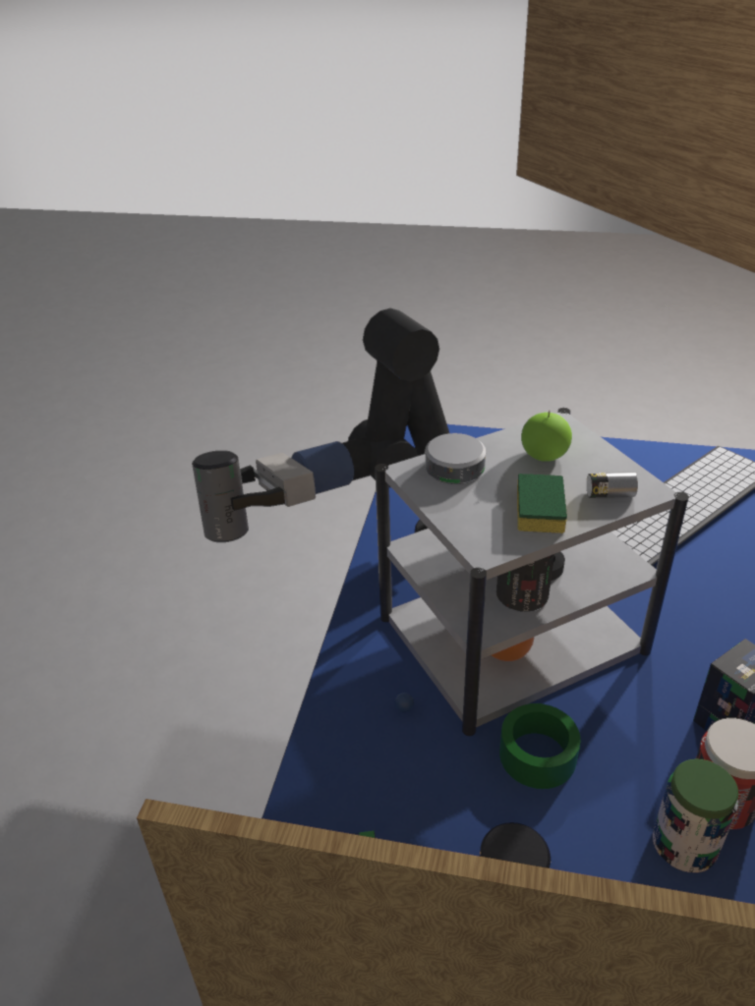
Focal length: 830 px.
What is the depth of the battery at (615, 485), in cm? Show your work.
True span ≈ 6.7 cm
Edge pixels: (586, 485), (637, 485)
Span in pixels = 637 - 586 = 51 px
Depth = focal length · true span / span in pixels = 830 · 6.7 / 51 = 109.0 cm
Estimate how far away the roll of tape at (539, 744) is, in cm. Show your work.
True span ≈ 11.4 cm
Edge pixels: (533, 787), (545, 704)
Span in pixels = √((545 - 533)² + (787 - 704)²) = 84 px
Depth = focal length · true span / span in pixels = 830 · 11.4 / 84 = 112.6 cm
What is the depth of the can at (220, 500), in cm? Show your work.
True span ≈ 13.3 cm
Edge pixels: (213, 450), (227, 542)
Span in pixels = √((227 - 213)² + (542 - 450)²) = 93 px
Depth = focal length · true span / span in pixels = 830 · 13.3 / 93 = 118.7 cm
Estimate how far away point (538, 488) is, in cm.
110.0
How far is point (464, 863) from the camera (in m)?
0.696
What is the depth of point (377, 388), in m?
1.259
